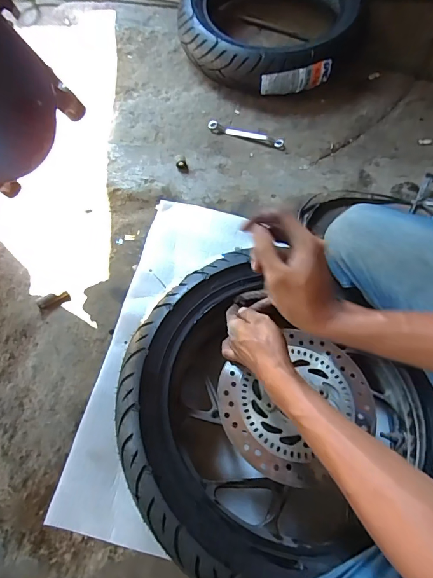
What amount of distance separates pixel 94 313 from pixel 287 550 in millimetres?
514

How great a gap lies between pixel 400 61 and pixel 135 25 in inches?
30.26

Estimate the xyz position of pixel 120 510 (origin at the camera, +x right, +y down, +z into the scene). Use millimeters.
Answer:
(-156, 353, 583)

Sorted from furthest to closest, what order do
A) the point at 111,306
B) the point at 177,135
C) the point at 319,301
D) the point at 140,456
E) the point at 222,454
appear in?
1. the point at 177,135
2. the point at 111,306
3. the point at 222,454
4. the point at 140,456
5. the point at 319,301

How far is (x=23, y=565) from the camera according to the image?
540mm

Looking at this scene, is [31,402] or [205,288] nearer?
[205,288]

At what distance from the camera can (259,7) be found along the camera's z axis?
1.10 meters

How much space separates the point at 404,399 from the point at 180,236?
0.50 meters

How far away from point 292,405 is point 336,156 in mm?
706

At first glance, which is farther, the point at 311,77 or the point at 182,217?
the point at 311,77

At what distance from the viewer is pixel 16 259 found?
0.79 metres

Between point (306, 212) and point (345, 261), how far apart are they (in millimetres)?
330

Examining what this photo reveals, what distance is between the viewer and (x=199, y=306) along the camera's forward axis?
57.5cm

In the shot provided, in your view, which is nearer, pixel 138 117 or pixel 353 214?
pixel 353 214

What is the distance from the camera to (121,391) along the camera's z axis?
51.3 centimetres

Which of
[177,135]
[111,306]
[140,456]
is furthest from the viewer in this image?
[177,135]

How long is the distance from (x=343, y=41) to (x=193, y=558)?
1.09 m

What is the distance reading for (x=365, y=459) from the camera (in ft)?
1.15

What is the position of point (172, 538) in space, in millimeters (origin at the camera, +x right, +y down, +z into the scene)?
(-55, 298, 445)

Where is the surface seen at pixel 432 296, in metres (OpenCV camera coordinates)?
(0.269, 0.009, 0.500)

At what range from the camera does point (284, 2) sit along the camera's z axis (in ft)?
3.79

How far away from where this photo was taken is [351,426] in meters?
0.39

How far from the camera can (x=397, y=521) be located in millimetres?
311
